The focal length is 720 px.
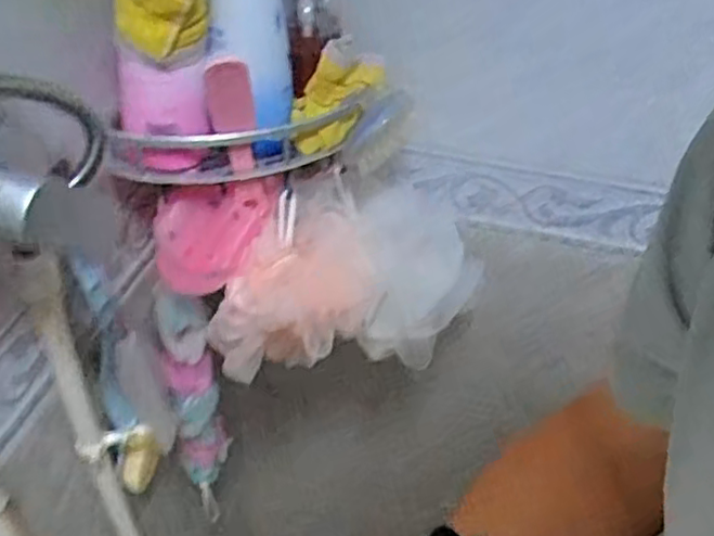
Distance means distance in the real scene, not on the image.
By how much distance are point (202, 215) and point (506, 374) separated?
488mm

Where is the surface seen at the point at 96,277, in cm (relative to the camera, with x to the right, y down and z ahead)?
(-20.3, 0.7, 57.8)

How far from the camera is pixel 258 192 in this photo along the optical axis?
0.608 meters

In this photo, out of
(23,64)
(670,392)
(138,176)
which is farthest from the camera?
(138,176)

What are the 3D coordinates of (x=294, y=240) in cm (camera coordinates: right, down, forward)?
(-5.5, -2.4, 63.5)

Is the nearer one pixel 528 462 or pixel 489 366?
pixel 528 462

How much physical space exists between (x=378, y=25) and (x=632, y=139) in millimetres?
262

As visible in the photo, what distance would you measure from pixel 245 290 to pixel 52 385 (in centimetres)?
17.2

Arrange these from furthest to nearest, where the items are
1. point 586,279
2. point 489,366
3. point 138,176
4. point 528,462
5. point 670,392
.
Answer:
point 489,366 > point 586,279 > point 138,176 > point 528,462 > point 670,392

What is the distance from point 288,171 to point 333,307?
126 mm

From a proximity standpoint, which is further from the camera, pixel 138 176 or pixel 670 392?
pixel 138 176

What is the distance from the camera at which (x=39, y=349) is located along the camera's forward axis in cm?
56.5

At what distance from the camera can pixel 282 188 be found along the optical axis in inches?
24.37

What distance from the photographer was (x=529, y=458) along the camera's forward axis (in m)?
0.422

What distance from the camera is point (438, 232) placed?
26.13 inches

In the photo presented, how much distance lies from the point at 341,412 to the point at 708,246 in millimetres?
778

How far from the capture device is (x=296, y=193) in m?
0.626

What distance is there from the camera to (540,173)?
2.262ft

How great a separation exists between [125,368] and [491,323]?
43.0 centimetres

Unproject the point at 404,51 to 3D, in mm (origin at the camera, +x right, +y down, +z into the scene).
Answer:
(40, -181, 603)

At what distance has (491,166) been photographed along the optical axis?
68.2 cm

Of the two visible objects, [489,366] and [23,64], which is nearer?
[23,64]

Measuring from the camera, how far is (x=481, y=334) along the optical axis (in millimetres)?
897
